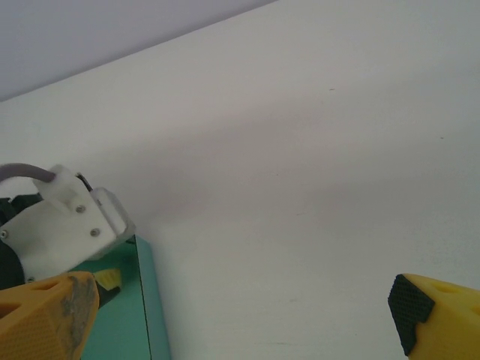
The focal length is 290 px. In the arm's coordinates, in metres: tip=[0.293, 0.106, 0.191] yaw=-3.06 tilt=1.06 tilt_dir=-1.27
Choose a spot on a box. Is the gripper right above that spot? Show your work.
Box: at (127, 322)
Spot straight below the gripper: (325, 333)
Error right in the image: about -0.193 m
Error up in the image: about 0.017 m
Image right, in the arm's axes = (cos(yaw), sin(yaw)) = (cos(-3.06), sin(-3.06)) = (-0.997, -0.082)
Image up, in the arm's axes = (-sin(yaw), cos(yaw)) = (0.082, -0.997)
Move = error right * image right + error up * image up = -0.193 * (-0.997, -0.082) + 0.017 * (0.082, -0.997) = (0.194, -0.001) m
New position = tip + move = (0.293, 0.106) + (0.194, -0.001) = (0.487, 0.105) m
Length of the move = sqrt(0.194^2 + (-0.001)^2) = 0.194 m
Lined up (within 0.02 m)? 0.194 >= 0.02, so no
